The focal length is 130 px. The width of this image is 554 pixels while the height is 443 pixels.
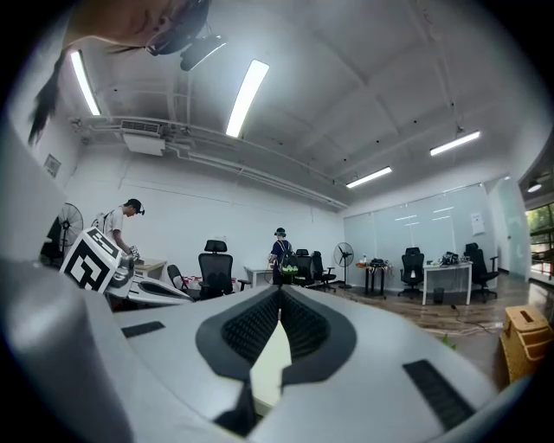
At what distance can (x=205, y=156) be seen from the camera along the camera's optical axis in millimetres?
2200

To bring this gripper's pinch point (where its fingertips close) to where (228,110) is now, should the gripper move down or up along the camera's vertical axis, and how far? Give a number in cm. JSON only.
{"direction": "up", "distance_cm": 226.3}

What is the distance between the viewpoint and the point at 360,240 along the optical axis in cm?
378.8

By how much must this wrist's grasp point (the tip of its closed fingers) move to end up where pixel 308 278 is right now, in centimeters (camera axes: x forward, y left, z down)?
(309.0, -76.2, 141.1)

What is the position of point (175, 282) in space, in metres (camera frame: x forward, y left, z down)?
(2.003, 2.012, 1.176)

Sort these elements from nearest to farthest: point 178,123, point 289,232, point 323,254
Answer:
point 178,123
point 289,232
point 323,254

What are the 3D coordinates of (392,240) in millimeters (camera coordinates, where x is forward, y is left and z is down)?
(2932, -3119, 530)

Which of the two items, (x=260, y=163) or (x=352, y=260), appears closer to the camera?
(x=260, y=163)

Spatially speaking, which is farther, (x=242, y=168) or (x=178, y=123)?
(x=242, y=168)

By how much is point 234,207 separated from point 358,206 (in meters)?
3.915

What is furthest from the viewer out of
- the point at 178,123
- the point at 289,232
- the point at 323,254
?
the point at 323,254

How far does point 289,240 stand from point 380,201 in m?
3.034

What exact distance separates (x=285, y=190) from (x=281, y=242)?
1.853m

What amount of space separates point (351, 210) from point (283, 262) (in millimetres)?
3430

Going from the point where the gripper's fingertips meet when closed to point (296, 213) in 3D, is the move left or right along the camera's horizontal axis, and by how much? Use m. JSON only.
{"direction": "right", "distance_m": 0.503}

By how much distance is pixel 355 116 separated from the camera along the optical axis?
6.826 feet

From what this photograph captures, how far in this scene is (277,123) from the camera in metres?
2.500

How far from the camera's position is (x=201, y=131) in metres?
2.189

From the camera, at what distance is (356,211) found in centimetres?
410.0

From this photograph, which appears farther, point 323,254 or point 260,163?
point 323,254

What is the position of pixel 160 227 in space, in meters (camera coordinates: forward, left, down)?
(2.096, 2.386, 0.125)

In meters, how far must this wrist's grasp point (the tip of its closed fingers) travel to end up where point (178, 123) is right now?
2.790

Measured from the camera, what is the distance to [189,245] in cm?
231.5

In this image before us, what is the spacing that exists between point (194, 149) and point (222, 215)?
1527 mm

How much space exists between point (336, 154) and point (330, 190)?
4.504ft

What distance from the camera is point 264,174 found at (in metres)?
2.813

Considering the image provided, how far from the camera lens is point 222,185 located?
2.873m
